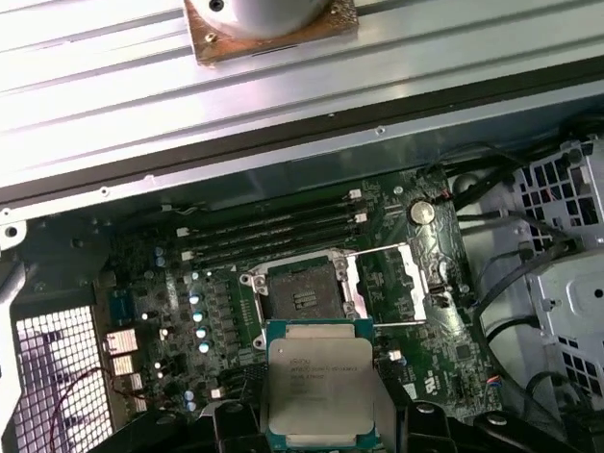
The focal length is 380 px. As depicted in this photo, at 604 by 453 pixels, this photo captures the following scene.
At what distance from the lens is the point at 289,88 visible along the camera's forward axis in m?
0.36

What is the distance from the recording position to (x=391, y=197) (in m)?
0.33

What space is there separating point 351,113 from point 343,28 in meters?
0.22

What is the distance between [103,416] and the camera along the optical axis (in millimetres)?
278

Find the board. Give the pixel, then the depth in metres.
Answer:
(426, 350), 0.322 metres

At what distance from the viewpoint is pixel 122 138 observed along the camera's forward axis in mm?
359

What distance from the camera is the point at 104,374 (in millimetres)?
289

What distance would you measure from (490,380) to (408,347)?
0.221ft

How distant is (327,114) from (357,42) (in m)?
0.22

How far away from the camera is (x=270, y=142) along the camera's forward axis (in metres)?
0.18

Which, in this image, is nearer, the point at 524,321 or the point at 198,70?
the point at 524,321

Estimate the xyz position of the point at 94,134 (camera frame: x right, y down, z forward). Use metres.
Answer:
(-0.198, -0.088, 0.360)

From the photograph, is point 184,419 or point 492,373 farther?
point 492,373

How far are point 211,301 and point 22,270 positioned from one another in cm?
15.1

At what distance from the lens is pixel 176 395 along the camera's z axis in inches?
12.48

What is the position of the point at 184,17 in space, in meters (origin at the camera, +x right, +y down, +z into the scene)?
(-0.115, -0.204, 0.371)

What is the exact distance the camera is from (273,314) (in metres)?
0.32

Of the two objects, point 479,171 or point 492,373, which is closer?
point 492,373
